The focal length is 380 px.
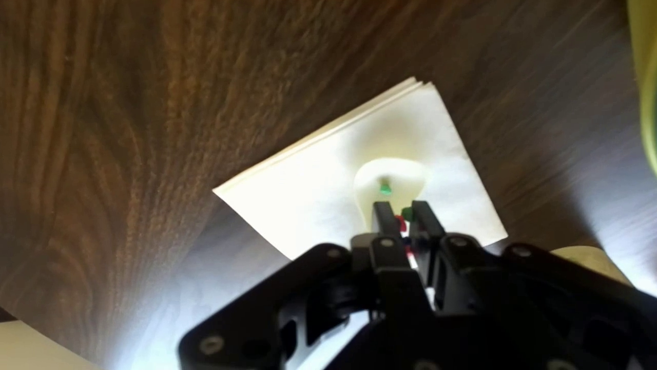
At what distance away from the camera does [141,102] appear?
0.553 ft

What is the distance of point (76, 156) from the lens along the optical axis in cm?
18.9

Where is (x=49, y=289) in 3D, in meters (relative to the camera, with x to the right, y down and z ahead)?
(-0.204, 0.074, 0.272)

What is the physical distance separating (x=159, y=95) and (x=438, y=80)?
12.2cm

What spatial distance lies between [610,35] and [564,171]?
0.07 metres

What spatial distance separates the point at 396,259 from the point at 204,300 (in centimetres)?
21.1

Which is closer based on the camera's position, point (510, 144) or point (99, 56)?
point (99, 56)

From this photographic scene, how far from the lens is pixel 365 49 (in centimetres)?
15.3

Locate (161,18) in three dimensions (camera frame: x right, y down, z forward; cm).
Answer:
(-6.5, -6.4, 14.4)

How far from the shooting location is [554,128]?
179 mm

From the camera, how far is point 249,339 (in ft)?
0.28

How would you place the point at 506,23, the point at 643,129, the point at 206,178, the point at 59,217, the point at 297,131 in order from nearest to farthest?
1. the point at 643,129
2. the point at 506,23
3. the point at 297,131
4. the point at 206,178
5. the point at 59,217

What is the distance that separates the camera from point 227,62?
0.16 metres

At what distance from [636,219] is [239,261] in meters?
0.25

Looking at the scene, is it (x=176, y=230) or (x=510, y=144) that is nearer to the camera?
(x=510, y=144)

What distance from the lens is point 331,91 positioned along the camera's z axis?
0.543 feet

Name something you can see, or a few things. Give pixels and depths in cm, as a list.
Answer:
- folded white napkin (303, 205): 21.3 cm
- white spoon (392, 168): 19.3 cm

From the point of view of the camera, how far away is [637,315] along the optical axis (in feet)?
0.30
